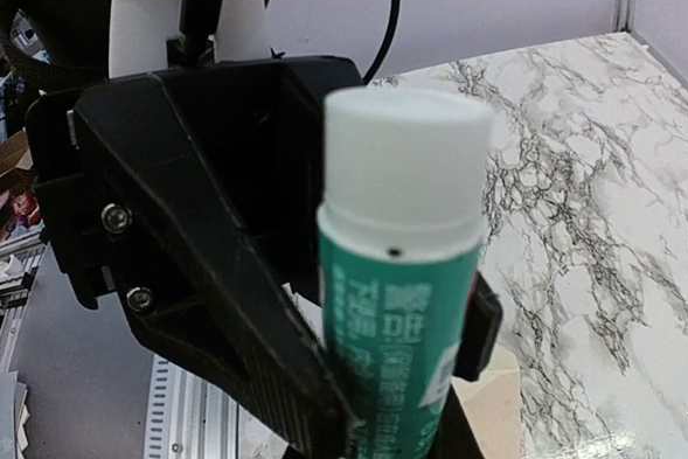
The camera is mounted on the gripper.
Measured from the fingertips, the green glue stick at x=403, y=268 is 6.7 centimetres away.
